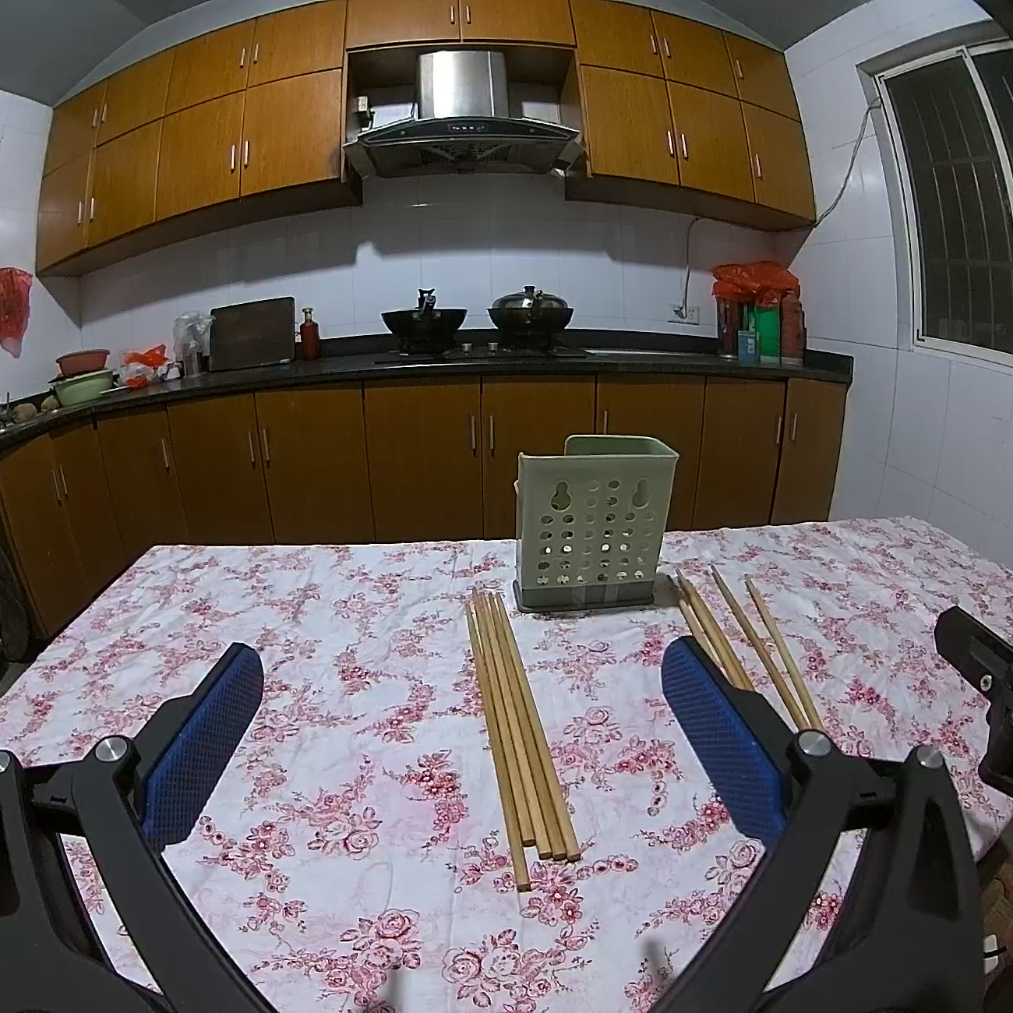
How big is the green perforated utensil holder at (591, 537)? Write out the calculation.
Actual span ≈ 15.8 cm
Opposite edges: (593, 609), (597, 435)
Span in the image = √((597 - 593)² + (609 - 435)²) = 174 px
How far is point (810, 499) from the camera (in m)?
1.66
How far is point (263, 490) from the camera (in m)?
1.60
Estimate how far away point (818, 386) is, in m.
1.49
